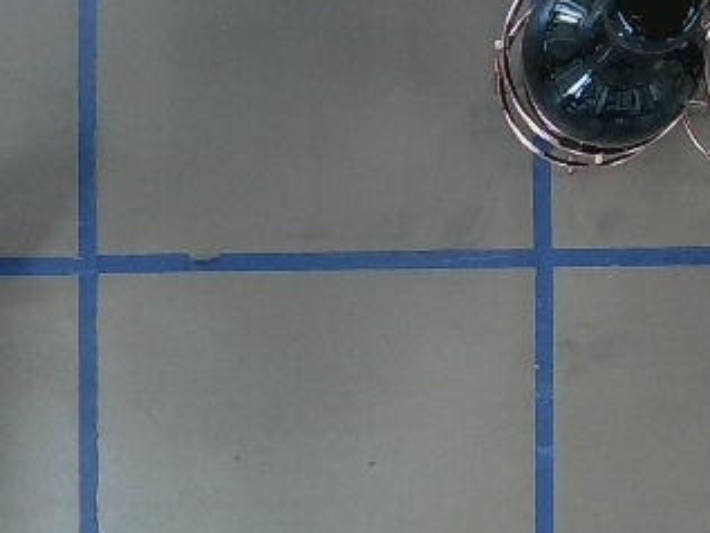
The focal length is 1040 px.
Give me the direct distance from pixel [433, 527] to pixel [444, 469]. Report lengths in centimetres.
3.2
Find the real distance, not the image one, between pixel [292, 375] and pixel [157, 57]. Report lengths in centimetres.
18.6
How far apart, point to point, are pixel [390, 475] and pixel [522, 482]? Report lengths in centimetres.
7.1
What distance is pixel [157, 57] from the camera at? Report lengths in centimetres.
57.6
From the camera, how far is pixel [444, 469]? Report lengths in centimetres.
55.7
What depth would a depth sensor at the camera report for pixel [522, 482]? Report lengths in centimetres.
55.1
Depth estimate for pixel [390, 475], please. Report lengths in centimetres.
56.1
